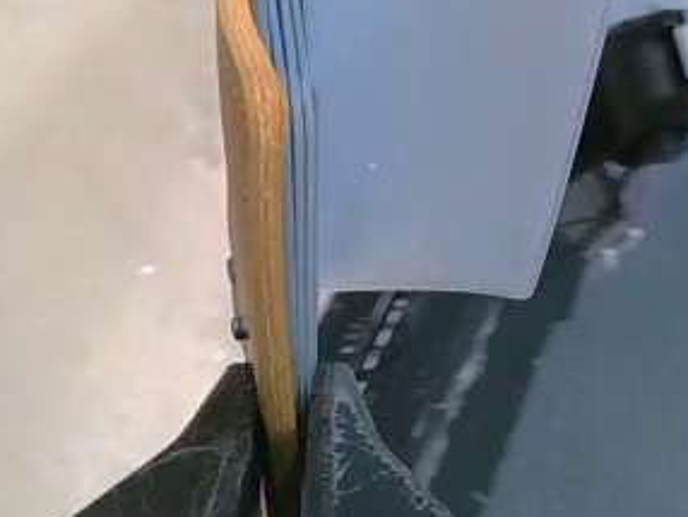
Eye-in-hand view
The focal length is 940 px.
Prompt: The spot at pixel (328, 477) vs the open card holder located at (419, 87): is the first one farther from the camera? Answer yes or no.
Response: no

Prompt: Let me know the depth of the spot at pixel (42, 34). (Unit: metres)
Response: 0.474 metres

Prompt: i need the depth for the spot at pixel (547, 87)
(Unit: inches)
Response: 7.3 inches

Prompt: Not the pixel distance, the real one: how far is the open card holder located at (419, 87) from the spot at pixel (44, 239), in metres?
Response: 0.311 metres

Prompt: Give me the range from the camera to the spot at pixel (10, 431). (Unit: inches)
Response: 16.4 inches

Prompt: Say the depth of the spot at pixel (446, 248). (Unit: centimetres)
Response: 20.7 centimetres

